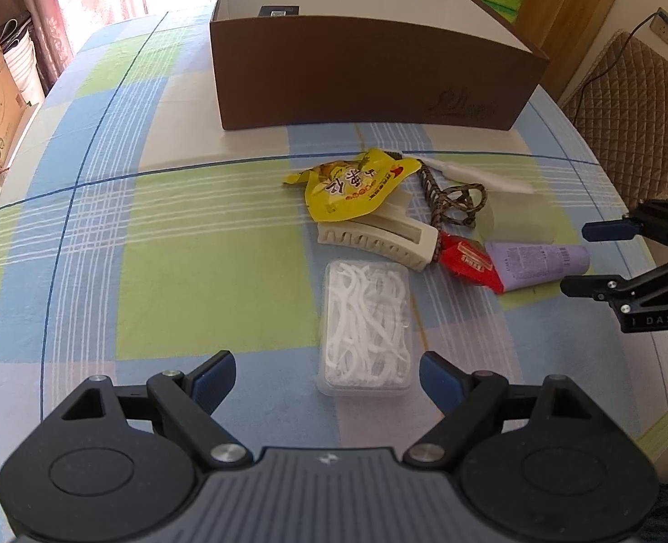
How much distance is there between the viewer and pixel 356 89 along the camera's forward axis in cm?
28.2

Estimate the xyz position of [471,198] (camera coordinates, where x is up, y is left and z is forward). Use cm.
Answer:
(6.3, -11.9, 27.2)

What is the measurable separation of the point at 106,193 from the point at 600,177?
1.987ft

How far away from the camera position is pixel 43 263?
0.216m

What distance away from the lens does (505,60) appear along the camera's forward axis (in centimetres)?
25.9

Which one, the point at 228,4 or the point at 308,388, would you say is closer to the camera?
the point at 308,388

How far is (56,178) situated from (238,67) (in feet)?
0.730

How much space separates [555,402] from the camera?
7.8cm

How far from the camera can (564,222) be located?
30.6 cm

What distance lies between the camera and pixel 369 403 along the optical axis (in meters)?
0.205

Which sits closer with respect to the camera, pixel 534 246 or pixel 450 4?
pixel 534 246

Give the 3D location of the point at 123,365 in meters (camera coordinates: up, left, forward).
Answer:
(-0.064, 0.144, 0.194)

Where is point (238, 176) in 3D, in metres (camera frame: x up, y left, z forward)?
(0.082, 0.083, 0.277)

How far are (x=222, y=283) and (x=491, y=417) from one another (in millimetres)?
200

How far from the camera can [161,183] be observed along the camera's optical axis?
0.871ft

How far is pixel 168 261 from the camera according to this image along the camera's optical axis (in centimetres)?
23.5

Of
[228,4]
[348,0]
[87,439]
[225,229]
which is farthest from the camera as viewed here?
[348,0]

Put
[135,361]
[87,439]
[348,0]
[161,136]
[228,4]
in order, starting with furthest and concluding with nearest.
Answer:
[348,0] > [228,4] > [161,136] > [135,361] > [87,439]

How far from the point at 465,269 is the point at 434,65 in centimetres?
19.6

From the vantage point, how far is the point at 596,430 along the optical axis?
0.180 ft

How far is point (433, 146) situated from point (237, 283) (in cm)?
23.7

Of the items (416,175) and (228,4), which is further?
(228,4)

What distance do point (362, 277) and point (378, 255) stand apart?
0.154 ft
